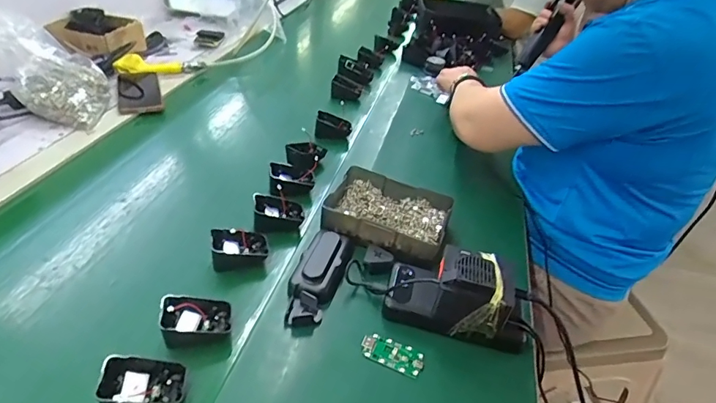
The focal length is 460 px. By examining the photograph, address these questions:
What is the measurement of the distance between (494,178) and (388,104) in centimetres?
31.6

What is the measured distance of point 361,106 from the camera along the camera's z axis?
0.990 metres

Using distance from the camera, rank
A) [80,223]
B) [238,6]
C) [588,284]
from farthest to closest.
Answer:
1. [238,6]
2. [588,284]
3. [80,223]

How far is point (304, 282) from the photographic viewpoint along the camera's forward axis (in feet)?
1.685

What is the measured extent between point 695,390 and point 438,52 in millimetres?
1262

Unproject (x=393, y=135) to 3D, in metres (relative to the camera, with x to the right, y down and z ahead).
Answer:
(0.069, -0.126, 0.881)

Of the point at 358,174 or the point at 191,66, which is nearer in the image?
the point at 358,174

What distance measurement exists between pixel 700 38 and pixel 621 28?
0.096m

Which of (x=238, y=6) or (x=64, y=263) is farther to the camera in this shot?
(x=238, y=6)

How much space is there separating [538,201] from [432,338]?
1.195 ft

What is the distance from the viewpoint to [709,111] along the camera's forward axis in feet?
1.946

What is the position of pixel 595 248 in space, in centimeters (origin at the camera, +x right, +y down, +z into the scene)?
(36.9, 7.3, 70.9)

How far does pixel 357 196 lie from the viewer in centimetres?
66.3

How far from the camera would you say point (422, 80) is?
1.097m

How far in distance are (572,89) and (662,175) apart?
0.177 meters

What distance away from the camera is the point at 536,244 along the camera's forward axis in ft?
2.431

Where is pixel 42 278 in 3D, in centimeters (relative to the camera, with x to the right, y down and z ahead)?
(-35.8, 8.8, 51.8)

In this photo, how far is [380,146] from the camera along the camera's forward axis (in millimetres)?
873

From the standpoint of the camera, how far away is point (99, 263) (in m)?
0.550

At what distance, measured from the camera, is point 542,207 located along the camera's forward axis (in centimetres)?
75.3

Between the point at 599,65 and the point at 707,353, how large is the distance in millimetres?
1401

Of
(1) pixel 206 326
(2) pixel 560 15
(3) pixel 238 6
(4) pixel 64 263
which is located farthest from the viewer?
(3) pixel 238 6

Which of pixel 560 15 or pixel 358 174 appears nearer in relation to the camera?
pixel 358 174
